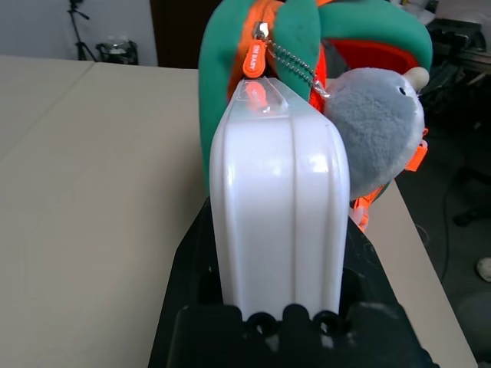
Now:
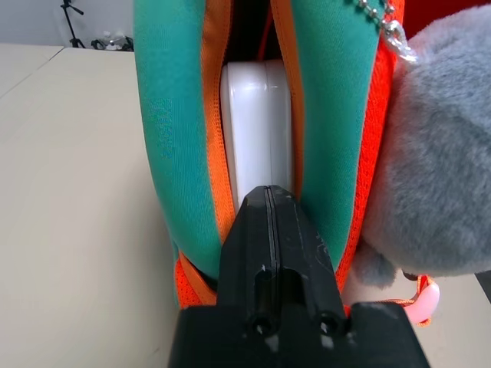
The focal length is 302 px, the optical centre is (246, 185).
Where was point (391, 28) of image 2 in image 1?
[316, 84]
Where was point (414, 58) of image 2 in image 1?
[328, 95]
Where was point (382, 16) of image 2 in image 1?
[311, 79]
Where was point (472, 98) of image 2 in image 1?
[349, 113]
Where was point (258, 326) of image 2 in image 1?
on the gripper
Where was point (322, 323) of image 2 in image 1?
on the gripper
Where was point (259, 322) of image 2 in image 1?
on the gripper
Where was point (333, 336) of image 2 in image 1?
on the gripper
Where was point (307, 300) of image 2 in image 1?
on the gripper
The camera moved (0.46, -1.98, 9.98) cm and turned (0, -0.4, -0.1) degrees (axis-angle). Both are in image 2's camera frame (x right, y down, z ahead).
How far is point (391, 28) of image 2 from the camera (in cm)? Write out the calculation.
Match in image 1: (316, 84)
Lens distortion: small
Corrected for the turn = (316, 84) rotated by (0, 0.4, 0.1) degrees = (318, 84)
Parallax in x = 318 − 391 = -73 px
Pixels from centre = 318 − 246 = 72 px
Depth = (focal length × move right − pixels from centre × move ahead) / parallax = (302 × 0.46 − 72 × 9.98) / (-73) = (138.92 − 718.56) / (-73) = -579.64 / (-73) = 7.9 cm
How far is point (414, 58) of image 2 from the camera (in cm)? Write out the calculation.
Match in image 1: (328, 95)
Lens distortion: small
Corrected for the turn = (328, 95) rotated by (0, 0.4, 0.1) degrees = (330, 95)
Parallax in x = 330 − 414 = -84 px
Pixels from centre = 330 − 246 = 84 px
Depth = (focal length × move right − pixels from centre × move ahead) / parallax = (302 × 0.46 − 84 × 9.98) / (-84) = (138.92 − 838.32) / (-84) = -699.4 / (-84) = 8.3 cm
